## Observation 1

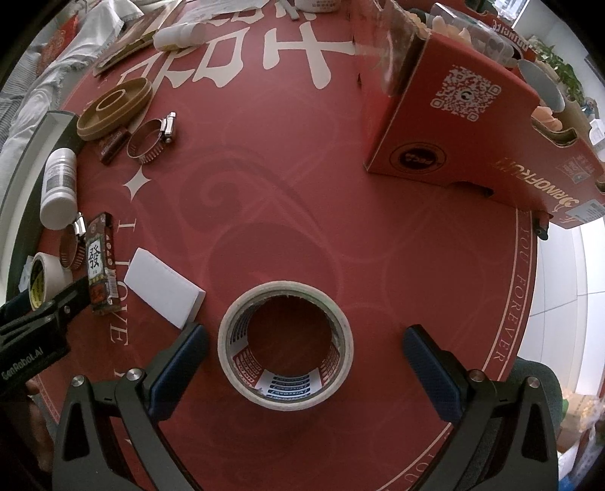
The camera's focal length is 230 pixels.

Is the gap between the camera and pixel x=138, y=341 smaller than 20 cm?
yes
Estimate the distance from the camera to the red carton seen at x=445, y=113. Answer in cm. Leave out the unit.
6.6
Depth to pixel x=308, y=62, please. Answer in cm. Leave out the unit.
14.7
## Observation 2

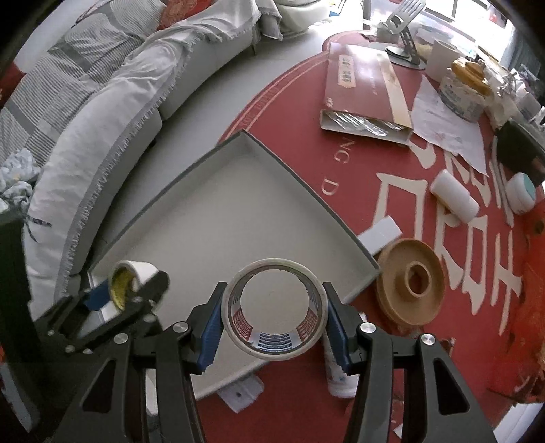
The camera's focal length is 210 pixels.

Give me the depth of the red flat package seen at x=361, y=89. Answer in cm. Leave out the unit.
23.8
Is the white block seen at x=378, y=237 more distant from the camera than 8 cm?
yes
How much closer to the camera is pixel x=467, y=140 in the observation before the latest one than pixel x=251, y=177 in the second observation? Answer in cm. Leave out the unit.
15.9
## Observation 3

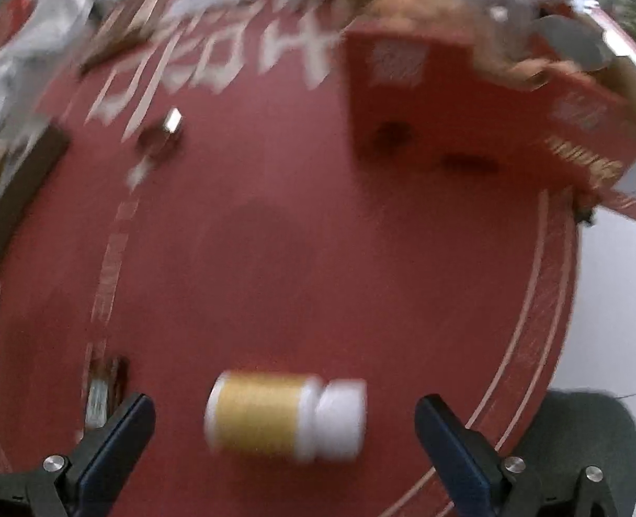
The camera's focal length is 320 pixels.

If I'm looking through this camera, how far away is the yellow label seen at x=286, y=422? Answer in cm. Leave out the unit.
10.9
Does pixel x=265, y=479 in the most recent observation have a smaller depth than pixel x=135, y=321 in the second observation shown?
no
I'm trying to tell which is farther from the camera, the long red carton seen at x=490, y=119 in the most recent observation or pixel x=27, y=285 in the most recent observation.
pixel x=27, y=285 in the most recent observation
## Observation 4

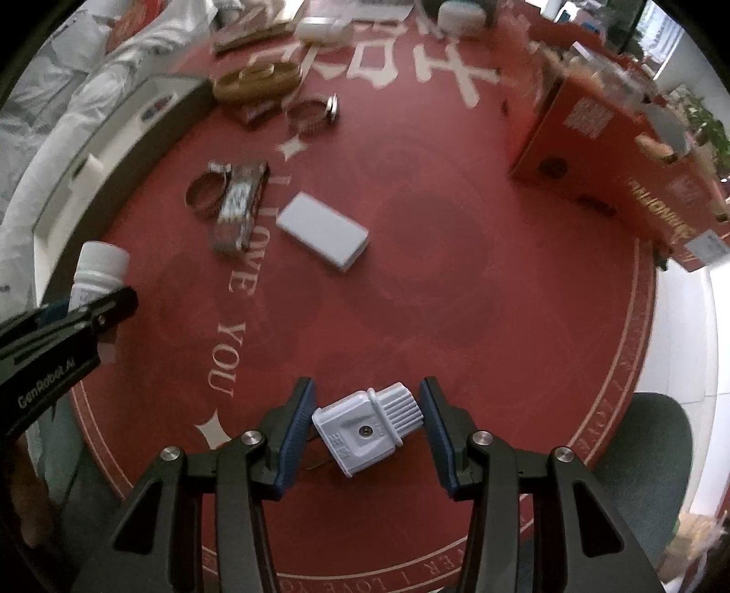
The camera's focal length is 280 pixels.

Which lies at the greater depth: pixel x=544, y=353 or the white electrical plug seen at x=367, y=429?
pixel x=544, y=353
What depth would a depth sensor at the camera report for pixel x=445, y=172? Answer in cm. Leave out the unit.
16.3
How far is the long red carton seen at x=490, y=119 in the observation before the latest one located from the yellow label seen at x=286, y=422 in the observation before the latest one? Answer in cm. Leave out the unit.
15.6
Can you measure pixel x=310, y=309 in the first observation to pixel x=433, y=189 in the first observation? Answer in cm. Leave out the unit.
10.5
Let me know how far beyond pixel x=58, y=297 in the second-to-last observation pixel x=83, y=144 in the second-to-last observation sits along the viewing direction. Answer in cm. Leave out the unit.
6.4
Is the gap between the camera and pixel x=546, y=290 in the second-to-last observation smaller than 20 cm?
yes
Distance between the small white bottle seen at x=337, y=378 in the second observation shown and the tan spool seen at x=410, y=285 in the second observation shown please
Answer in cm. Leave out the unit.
10.9
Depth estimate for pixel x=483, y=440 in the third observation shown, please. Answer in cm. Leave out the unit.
7.5
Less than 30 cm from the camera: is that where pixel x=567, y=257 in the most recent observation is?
yes
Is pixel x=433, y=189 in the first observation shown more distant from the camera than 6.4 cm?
yes
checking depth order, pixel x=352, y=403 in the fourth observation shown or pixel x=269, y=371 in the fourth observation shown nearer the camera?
pixel x=352, y=403 in the fourth observation shown
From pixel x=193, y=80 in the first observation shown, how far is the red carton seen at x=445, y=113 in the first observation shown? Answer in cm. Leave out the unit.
20.3
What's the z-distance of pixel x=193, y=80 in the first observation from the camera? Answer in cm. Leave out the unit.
14.6
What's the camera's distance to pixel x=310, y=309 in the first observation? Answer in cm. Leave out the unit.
11.5
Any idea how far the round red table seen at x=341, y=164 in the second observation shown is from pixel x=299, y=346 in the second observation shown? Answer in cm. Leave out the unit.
20.5
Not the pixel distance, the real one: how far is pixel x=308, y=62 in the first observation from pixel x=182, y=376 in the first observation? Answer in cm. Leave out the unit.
23.3
